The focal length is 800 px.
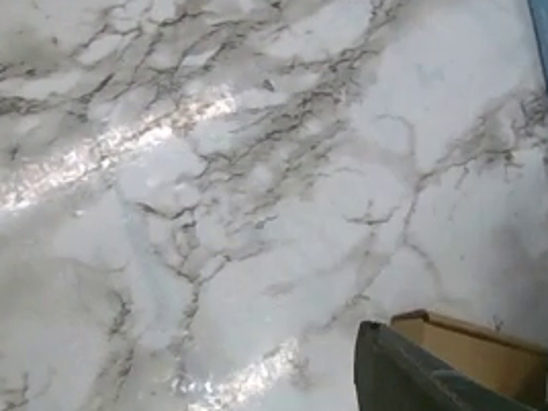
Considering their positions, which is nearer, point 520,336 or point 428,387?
point 428,387

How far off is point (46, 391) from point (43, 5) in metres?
0.167

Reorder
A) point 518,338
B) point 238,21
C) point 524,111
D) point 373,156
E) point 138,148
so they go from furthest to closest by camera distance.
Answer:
point 524,111 > point 518,338 > point 373,156 > point 238,21 > point 138,148

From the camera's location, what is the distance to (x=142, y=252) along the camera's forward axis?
35.1 cm

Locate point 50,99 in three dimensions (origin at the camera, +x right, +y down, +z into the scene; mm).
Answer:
(-97, -46, 340)

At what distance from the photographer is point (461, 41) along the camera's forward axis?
47.1 centimetres

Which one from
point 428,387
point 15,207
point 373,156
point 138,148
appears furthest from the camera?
point 373,156

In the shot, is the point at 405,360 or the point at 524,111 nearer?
the point at 405,360

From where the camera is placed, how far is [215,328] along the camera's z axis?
363 mm

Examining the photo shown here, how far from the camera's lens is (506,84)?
48.3 centimetres

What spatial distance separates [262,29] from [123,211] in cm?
12.1

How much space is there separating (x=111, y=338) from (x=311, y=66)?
0.173 meters

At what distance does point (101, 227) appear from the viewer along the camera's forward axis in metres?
0.343

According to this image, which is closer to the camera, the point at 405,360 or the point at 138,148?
the point at 405,360

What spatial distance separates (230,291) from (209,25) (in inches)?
5.03

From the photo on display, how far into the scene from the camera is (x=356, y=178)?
16.44 inches

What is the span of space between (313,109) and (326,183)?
0.124 ft

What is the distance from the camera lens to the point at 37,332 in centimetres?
32.1

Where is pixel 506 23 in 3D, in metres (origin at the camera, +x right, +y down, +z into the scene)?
(0.135, -0.106, 0.492)

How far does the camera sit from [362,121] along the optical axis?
1.397ft

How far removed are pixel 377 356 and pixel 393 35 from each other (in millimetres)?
336

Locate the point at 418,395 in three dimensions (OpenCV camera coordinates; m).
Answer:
(0.020, 0.026, 0.112)

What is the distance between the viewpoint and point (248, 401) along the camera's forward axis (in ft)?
1.200
